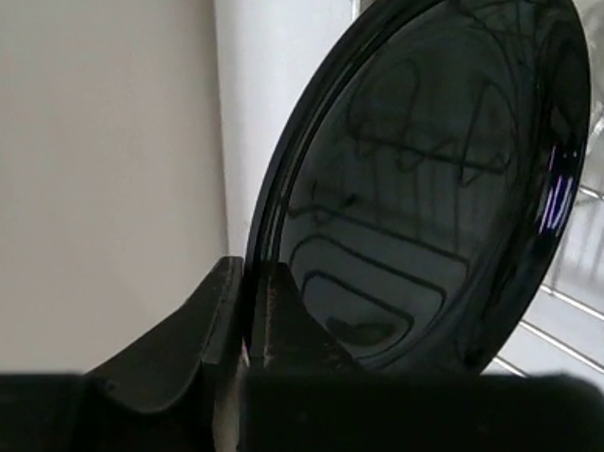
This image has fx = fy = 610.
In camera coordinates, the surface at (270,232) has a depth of 14 centimeters.
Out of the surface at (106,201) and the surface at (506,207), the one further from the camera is the surface at (106,201).
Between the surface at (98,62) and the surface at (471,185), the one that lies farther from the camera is the surface at (98,62).
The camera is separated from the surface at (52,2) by 44 centimeters.
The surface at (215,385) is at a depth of 9 centimeters.
